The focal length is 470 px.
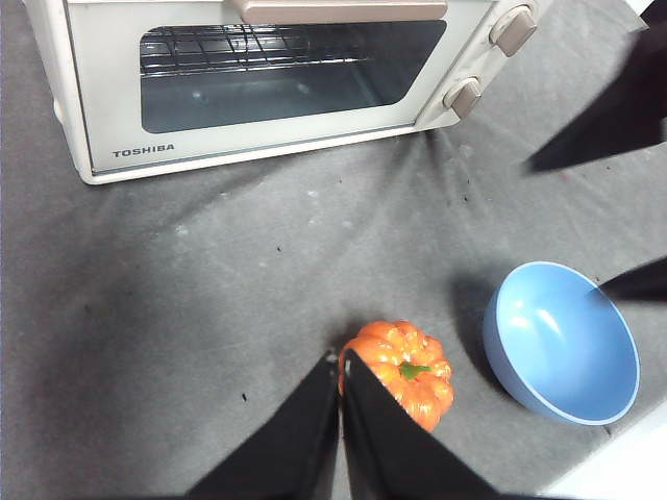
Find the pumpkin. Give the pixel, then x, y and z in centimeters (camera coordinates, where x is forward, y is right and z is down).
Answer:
[406, 371], at (31.6, 4.4, 8.1)

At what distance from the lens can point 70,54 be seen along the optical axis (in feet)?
0.806

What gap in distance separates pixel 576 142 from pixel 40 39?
34.4cm

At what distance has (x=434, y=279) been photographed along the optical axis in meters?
0.441

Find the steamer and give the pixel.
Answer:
(282, 83)

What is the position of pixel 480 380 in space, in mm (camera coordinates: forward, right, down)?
(407, 120, 112)

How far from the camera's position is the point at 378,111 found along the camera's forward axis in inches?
16.99

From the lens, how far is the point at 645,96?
0.193 metres

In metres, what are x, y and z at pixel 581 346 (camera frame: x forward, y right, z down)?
(0.437, 0.220, 0.088)

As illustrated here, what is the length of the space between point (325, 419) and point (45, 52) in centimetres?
32.8

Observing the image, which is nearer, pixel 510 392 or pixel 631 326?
pixel 510 392

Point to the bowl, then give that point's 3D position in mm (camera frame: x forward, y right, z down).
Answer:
[563, 356], at (438, 204, 98)

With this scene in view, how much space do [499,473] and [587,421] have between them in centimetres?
7.8

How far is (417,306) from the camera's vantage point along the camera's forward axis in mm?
420

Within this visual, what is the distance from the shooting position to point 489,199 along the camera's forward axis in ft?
1.698

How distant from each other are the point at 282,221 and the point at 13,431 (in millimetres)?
237

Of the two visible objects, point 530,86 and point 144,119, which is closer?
point 144,119

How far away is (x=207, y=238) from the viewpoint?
0.381 meters

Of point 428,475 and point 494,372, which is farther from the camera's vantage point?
point 494,372

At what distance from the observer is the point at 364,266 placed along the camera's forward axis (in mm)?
421
